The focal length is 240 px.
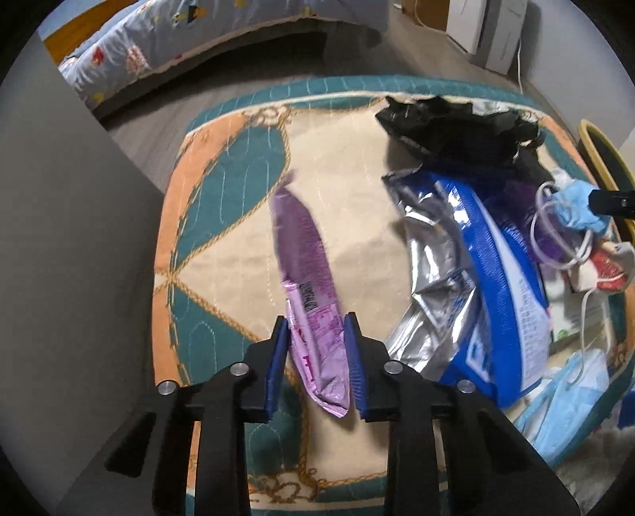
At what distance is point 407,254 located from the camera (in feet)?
0.491

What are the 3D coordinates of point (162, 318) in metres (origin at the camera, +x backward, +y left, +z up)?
(-0.145, 0.110, -0.040)

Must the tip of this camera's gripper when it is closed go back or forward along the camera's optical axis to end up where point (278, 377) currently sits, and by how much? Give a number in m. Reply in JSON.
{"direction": "back", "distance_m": 0.049}

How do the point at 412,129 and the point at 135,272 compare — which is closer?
the point at 412,129

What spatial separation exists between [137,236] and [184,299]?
8.96 inches

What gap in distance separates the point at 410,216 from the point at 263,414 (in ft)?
0.418

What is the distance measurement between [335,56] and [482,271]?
90.0 cm

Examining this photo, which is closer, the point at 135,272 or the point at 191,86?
the point at 135,272

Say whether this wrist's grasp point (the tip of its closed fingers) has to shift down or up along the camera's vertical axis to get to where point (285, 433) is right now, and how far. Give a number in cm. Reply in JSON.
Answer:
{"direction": "down", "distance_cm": 6.5}

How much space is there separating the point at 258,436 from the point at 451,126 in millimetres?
206

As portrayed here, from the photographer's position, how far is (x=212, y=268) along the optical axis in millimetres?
156

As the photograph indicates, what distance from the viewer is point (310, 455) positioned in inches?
4.32

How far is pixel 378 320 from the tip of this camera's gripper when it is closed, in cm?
3.6

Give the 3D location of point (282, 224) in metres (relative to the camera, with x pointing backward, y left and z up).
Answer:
(-0.097, 0.014, 0.015)

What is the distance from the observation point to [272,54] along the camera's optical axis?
2.364ft

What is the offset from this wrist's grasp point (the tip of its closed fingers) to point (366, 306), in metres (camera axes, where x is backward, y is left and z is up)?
(-0.010, -0.028, 0.009)

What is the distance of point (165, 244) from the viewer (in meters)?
0.165

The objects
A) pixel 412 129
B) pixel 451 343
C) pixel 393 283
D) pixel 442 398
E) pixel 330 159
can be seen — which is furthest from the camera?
pixel 330 159

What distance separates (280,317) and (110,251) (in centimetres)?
28.1

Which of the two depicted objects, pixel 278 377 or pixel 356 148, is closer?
pixel 278 377

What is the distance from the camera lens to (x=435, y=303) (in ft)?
0.391

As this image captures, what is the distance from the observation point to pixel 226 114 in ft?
0.669

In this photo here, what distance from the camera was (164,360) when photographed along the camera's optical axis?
0.441ft

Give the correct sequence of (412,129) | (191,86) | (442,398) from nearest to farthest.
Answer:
(442,398), (412,129), (191,86)

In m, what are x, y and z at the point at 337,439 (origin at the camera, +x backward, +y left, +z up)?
(-0.113, -0.011, -0.101)

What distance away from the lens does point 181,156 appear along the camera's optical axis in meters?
0.197
